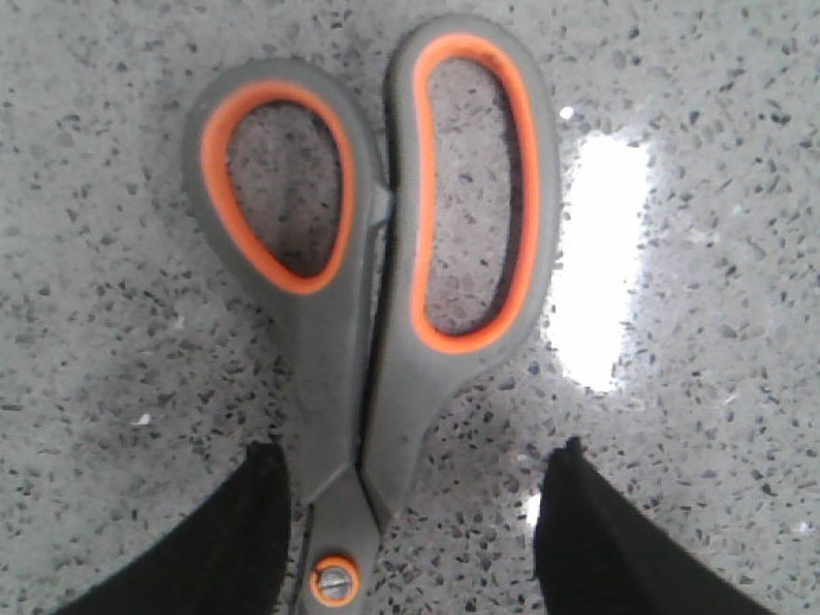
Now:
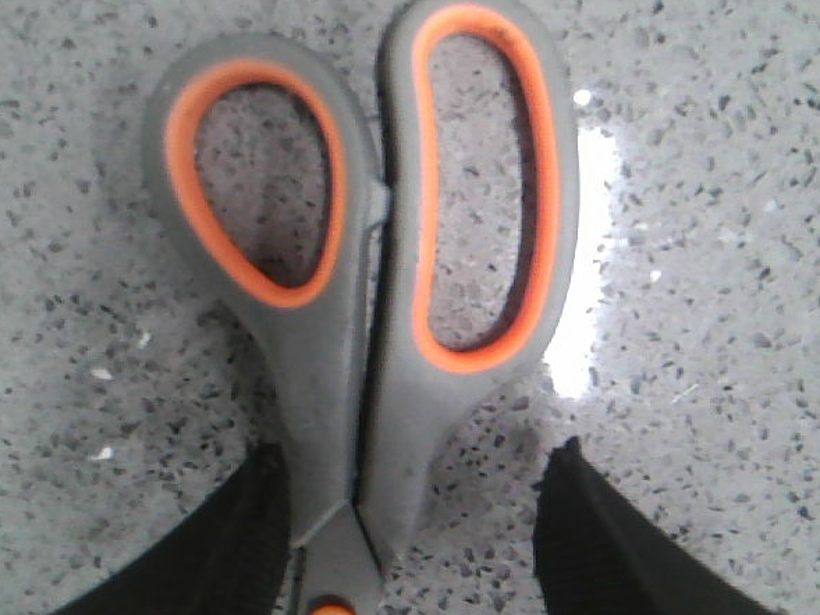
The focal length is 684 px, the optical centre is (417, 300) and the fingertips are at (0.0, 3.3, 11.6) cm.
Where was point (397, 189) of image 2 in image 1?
[399, 192]
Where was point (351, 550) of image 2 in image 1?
[353, 508]
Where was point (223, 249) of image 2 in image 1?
[248, 243]
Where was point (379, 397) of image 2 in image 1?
[380, 375]
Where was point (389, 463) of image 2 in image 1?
[388, 432]
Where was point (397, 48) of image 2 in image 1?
[401, 70]
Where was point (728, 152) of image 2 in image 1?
[698, 161]
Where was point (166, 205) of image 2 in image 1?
[201, 204]
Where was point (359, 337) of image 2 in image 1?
[365, 322]
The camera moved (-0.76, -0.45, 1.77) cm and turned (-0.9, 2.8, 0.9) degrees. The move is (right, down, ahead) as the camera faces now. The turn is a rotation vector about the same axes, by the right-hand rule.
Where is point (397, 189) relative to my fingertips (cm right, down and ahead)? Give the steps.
Same point in image 1: (399, 192)
Lens distortion: small
Without the rotation = (399, 192) rotated by (0.9, -2.8, -0.9) degrees = (364, 181)
Disparity in x = 364 - 397 = -33 px
Pixels from centre = 364 - 417 = -53 px
Depth = (focal length × move right - pixels from centre × move ahead) / disparity = (684 × (-0.76) - (-53) × 1.77) / (-33) = (-519.84 - (-93.81)) / (-33) = -426.03 / (-33) = 12.9 cm
Right of the camera = (x - centre x) × depth / focal length = (397 - 417) × 12.9 / 684 = -0.4 cm
Down from the camera = (y - centre y) × depth / focal length = (189 - 300) × 12.9 / 684 = -2.1 cm
Offset = (right, down, depth) - fingertips = (-0.4, -2.1, 12.9) - (0.0, 3.3, 11.6) = (-0.4, -5.4, 1.3) cm
Between the fingers? no
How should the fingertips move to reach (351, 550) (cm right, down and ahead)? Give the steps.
Same point in image 1: (353, 508)
Lens distortion: small
Without the rotation = (353, 508) rotated by (0.9, -2.8, -0.9) degrees = (323, 499)
Disparity in y = 499 - 550 = -51 px
Pixels from centre = 499 - 300 = 199 px
Depth = (focal length × move down - pixels from centre × move ahead) / disparity = (684 × (-0.45) - 199 × 1.77) / (-51) = (-307.8 - 352.23) / (-51) = -660.03 / (-51) = 12.9 cm
Right of the camera = (x - centre x) × depth / focal length = (351 - 417) × 12.9 / 684 = -1.2 cm
Down from the camera = (y - centre y) × depth / focal length = (550 - 300) × 12.9 / 684 = 4.7 cm
Offset = (right, down, depth) - fingertips = (-1.2, 4.7, 12.9) - (0.0, 3.3, 11.6) = (-1.2, 1.4, 1.3) cm
Between the fingers? maybe
